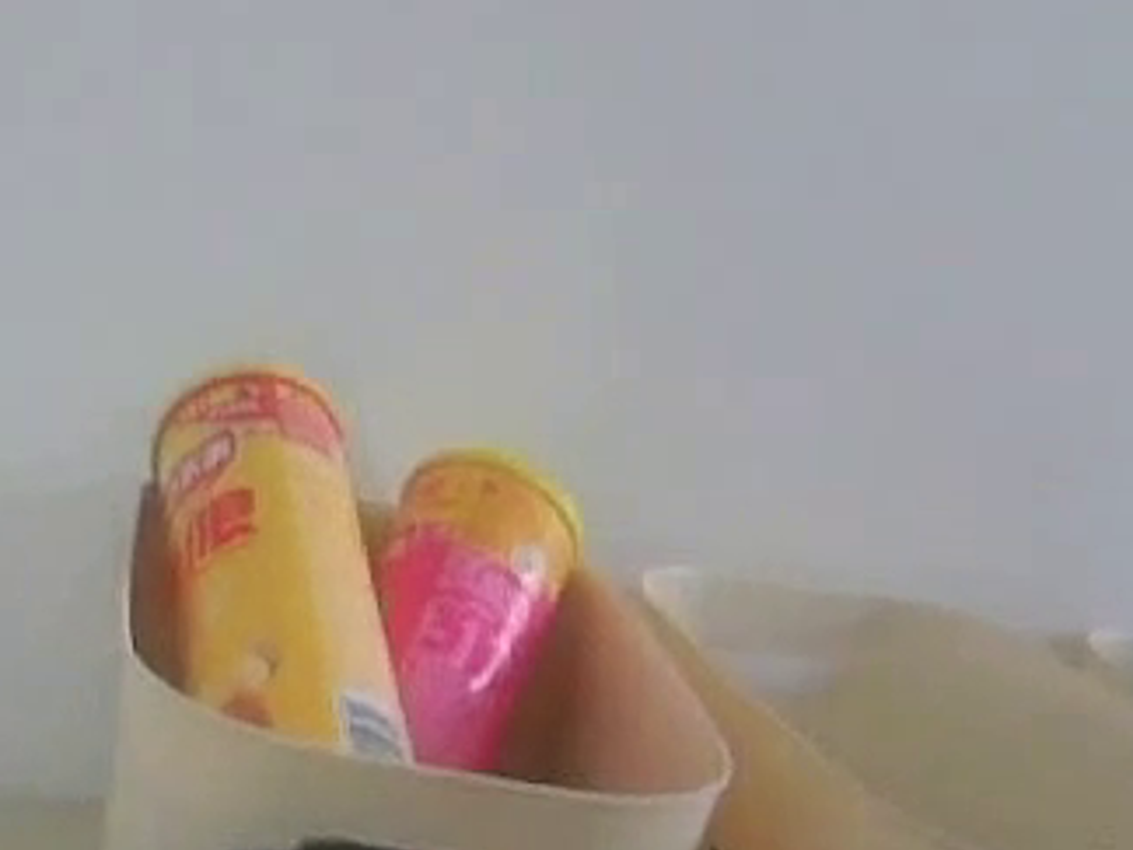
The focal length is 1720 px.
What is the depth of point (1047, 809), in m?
0.644
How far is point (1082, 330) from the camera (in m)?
0.660
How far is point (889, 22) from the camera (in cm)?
60.1
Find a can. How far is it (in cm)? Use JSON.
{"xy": [284, 655], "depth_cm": 49.7}
